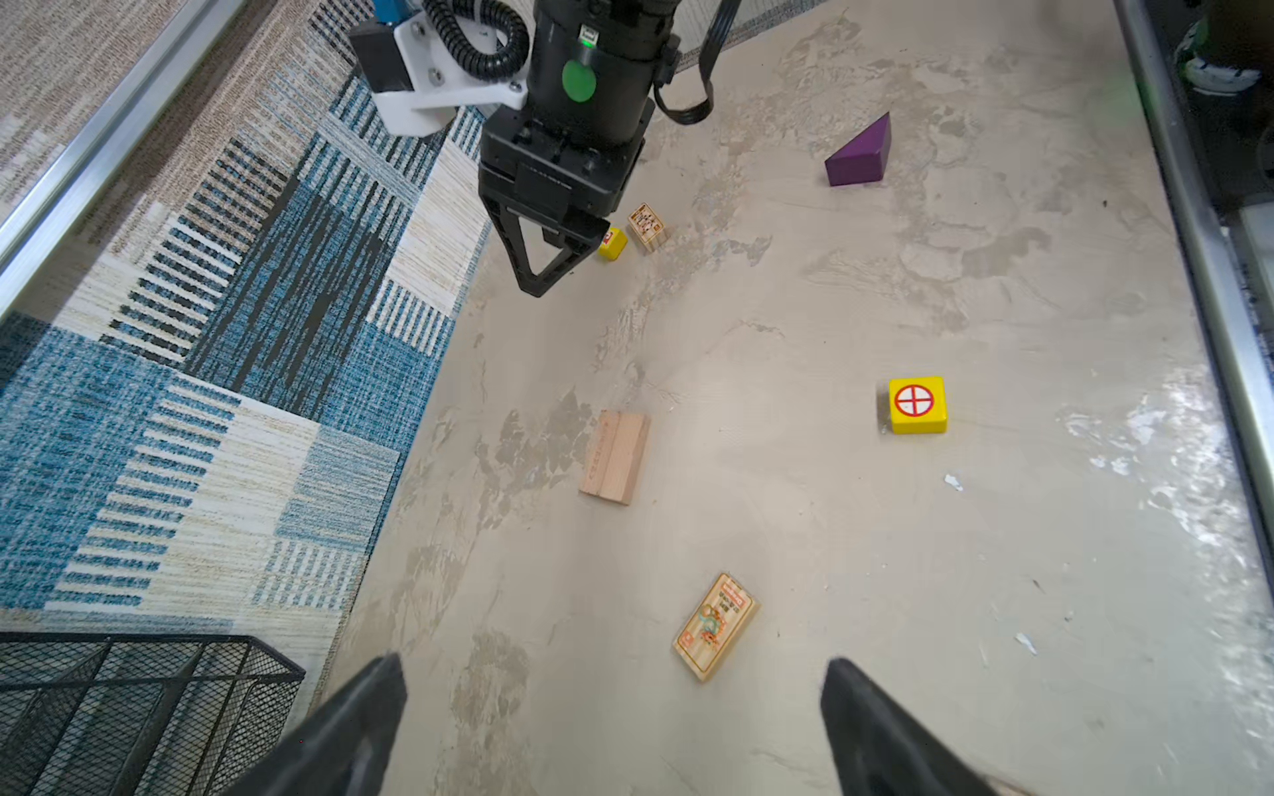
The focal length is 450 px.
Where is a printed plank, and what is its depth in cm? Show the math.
Position in the image: (715, 625)
Edges: (688, 665), (742, 586)
Apparent span = √((742 - 688)² + (665 - 586)²) = 96 px
Actual span ≈ 6.2 cm
Depth = focal length × actual span / apparent span = 450 × 6.2 / 96 = 29.1 cm
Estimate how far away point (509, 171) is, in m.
0.208
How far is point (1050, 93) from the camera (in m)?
0.330
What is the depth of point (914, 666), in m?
0.249
